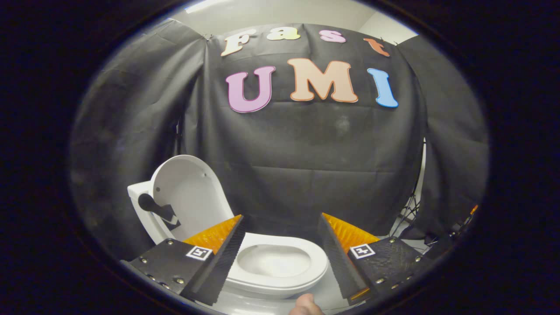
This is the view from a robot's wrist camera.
The black cloth wall located at (x=306, y=148) has a depth from the camera of 0.673 metres.
Point (x=228, y=75) has a depth from the camera of 0.703 metres.
Point (x=346, y=99) has a depth from the camera of 0.602 metres.
Point (x=306, y=61) has a depth from the camera of 0.592 metres.
Point (x=365, y=141) has a depth from the camera of 0.611 metres.
Point (x=180, y=76) has a depth from the camera of 0.544 metres.
The z-distance from the camera to point (x=286, y=79) is 0.636 metres.
The distance from point (x=264, y=215) to the black cloth wall located at (x=306, y=148) is 0.485 metres.
